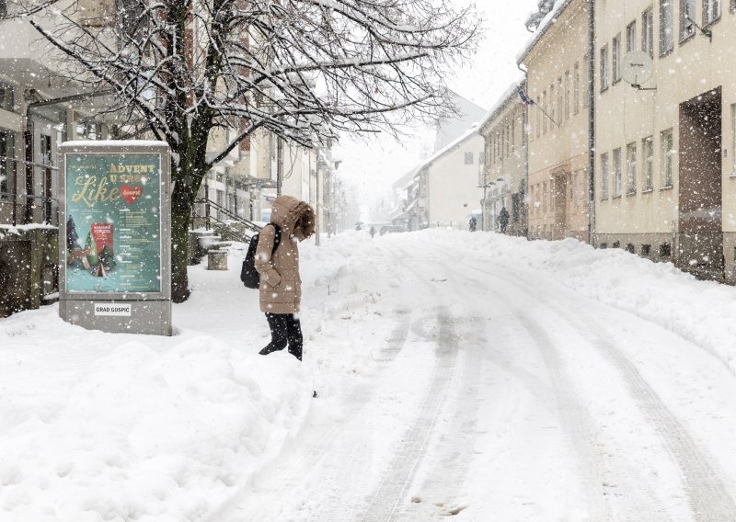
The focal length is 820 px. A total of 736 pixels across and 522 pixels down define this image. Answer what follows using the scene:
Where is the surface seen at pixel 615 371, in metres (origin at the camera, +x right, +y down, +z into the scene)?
(2.49, 1.11, 8.23)

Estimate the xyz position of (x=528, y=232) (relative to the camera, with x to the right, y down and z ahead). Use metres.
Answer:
(7.73, -1.35, 39.38)

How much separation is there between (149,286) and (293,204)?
3.73m

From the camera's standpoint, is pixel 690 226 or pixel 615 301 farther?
pixel 690 226

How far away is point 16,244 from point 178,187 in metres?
2.81

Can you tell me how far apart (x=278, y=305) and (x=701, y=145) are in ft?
47.9

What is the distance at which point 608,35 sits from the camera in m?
25.7

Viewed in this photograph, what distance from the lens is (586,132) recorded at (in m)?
28.8

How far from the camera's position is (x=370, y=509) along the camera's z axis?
4.47 m

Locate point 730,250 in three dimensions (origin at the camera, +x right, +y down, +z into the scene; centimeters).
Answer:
(693, -20, 1566)

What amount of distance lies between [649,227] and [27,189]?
49.6 feet

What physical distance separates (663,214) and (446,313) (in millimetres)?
9583

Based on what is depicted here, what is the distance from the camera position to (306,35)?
1319 cm

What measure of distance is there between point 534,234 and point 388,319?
1059 inches

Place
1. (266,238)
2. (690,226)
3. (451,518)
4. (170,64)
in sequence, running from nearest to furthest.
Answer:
(451,518) < (266,238) < (170,64) < (690,226)

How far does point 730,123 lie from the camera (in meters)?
16.3

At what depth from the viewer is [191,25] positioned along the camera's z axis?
24.2 metres

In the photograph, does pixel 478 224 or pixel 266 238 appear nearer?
pixel 266 238

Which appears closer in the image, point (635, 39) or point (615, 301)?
point (615, 301)

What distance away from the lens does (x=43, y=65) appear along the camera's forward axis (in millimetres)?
15352

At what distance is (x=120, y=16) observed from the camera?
15.5 m

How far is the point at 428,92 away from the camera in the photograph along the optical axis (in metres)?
14.2

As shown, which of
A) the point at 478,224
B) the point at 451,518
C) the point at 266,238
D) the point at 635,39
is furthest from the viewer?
the point at 478,224
